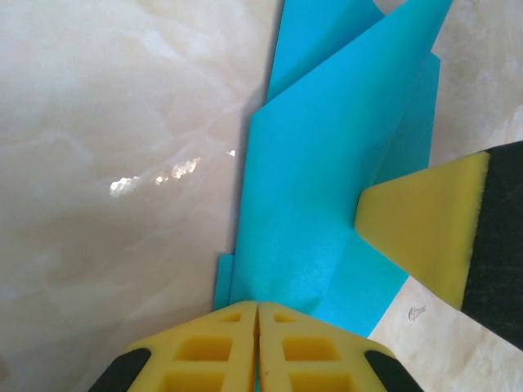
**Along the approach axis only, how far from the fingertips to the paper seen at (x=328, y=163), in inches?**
1.1 in

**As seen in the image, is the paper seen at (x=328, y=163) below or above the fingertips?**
above

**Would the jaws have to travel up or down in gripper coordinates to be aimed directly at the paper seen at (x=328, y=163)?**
up

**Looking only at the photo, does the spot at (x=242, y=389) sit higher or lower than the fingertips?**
lower

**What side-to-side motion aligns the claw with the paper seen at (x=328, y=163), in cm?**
right by 2.2 cm

